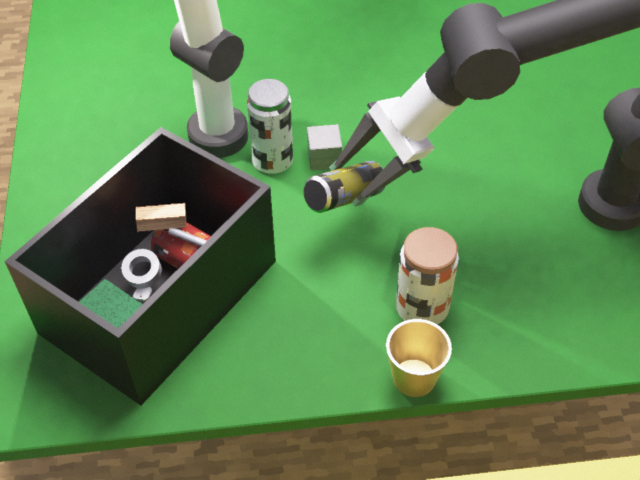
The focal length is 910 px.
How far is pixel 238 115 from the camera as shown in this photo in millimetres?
1528

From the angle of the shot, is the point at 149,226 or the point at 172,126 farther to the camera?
the point at 172,126

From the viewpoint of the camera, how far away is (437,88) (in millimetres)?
1150

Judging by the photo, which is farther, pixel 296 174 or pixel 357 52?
pixel 357 52

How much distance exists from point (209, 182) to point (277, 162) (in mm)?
176

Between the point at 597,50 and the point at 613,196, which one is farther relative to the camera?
the point at 597,50

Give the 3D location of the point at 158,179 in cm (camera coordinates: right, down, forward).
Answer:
(-24.1, -9.0, 136.1)

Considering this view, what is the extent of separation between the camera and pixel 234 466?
1959 millimetres

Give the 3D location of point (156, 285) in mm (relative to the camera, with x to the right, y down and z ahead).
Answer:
(-242, 67, 1349)

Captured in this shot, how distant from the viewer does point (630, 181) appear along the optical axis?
1352mm

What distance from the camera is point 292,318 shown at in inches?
51.74

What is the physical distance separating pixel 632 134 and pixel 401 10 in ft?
2.089

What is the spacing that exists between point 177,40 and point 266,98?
0.523 feet

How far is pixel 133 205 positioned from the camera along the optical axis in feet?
4.387

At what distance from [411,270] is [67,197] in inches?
23.36

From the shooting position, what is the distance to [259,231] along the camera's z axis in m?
1.283

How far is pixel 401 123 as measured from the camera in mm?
1201
